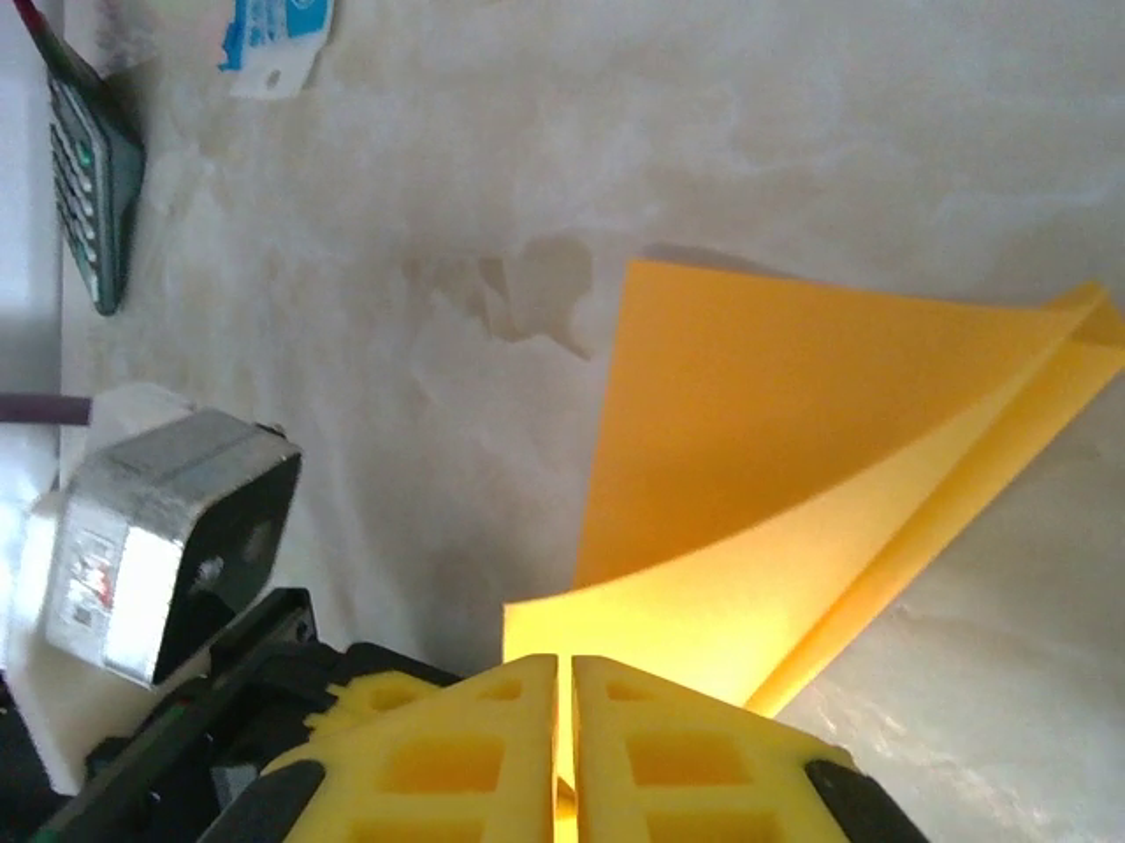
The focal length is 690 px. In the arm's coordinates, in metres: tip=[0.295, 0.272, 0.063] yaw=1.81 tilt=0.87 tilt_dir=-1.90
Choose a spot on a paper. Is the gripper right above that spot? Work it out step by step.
Paper: at (805, 434)
Spot straight below the gripper: (753, 612)
Offset right in the image ≈ 0.009 m
Offset up in the image ≈ 0.034 m
Image right, in the arm's axes = (cos(yaw), sin(yaw)) = (cos(1.81), sin(1.81)) = (-0.237, 0.972)
Image up, in the arm's axes = (-sin(yaw), cos(yaw)) = (-0.972, -0.237)
Move = offset right × image right + offset up × image up = 0.009 × (-0.237, 0.972) + 0.034 × (-0.972, -0.237) = (-0.035, 0.001) m
Goal = tip + move = (0.295, 0.272) + (-0.035, 0.001) = (0.260, 0.273) m
Length of the move = √((-0.035)² + 0.001²) = 0.035 m
Lined up (within 0.02 m)? 0.035 ≥ 0.02, so no
